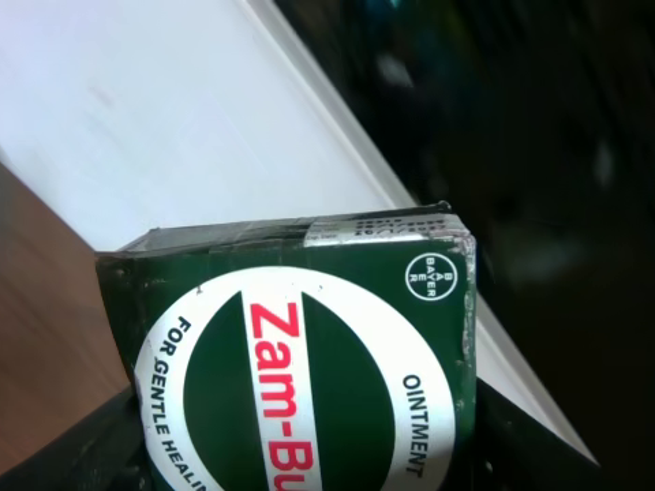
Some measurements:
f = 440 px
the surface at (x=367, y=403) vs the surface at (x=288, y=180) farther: the surface at (x=288, y=180)
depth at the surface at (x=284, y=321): 7.5 cm
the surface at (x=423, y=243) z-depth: 7.2 cm
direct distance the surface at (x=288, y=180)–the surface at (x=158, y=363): 44.7 cm
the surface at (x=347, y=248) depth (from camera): 7.2 cm
